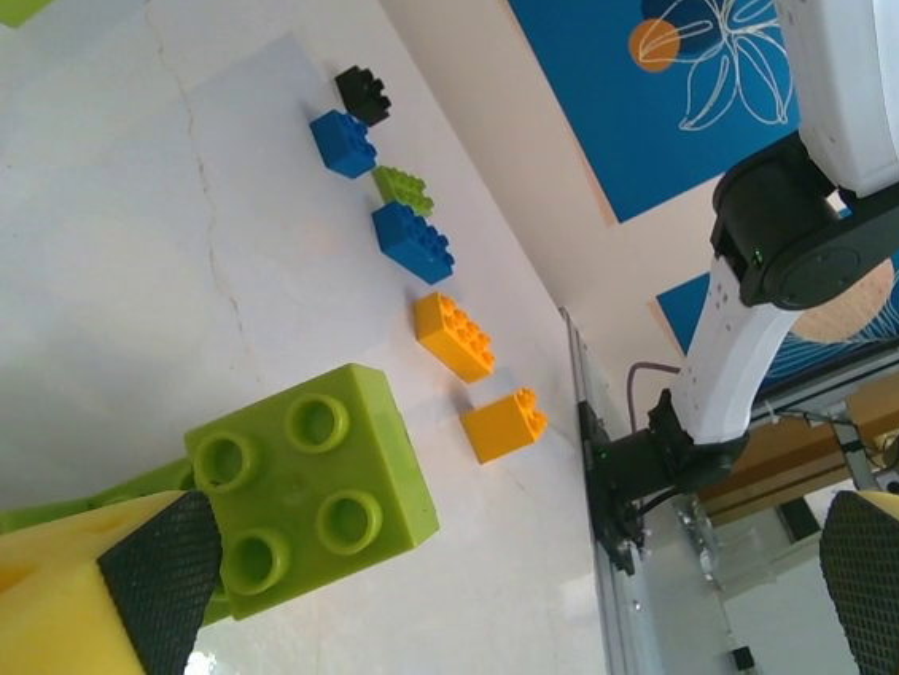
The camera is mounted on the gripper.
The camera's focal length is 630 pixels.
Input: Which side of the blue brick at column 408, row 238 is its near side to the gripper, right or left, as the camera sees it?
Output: right
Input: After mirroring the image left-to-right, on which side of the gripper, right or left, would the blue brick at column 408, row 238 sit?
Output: right
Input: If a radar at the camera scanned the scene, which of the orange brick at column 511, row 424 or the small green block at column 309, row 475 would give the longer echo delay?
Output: the orange brick
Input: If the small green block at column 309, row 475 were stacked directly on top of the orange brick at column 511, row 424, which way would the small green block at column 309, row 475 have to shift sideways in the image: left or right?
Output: right
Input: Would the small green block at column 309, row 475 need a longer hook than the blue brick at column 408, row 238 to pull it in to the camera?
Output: no
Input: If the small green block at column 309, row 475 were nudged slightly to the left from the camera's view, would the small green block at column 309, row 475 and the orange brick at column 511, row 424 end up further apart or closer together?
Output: further apart
